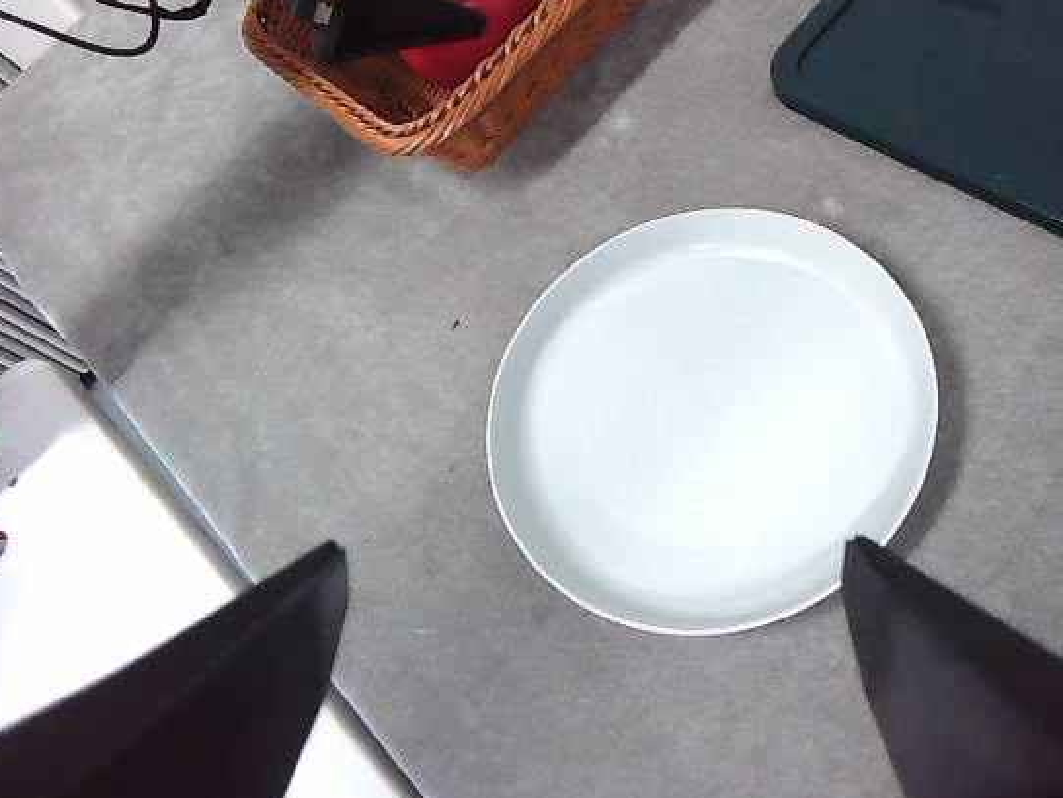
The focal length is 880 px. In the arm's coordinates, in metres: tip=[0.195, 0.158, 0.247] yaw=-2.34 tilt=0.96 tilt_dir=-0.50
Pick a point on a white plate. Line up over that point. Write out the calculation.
White plate: pixel (716, 420)
Where the gripper would land: (827, 759)
Gap right in the picture ≈ -0.028 m
Gap up in the picture ≈ 0.128 m
Picture right, in the arm's axes = (cos(yaw), sin(yaw)) = (cos(-2.34), sin(-2.34)) = (-0.696, -0.718)
Picture up, in the arm's axes = (-sin(yaw), cos(yaw)) = (0.718, -0.696)
Move = gap right · picture right + gap up · picture up = -0.028 · (-0.696, -0.718) + 0.128 · (0.718, -0.696) = (0.111, -0.069) m
New position = tip + move = (0.195, 0.158) + (0.111, -0.069) = (0.306, 0.089) m
Length of the move = √(0.111² + (-0.069)²) = 0.131 m
Lined up before moving (within 0.02 m)? 0.131 ≥ 0.02, so no
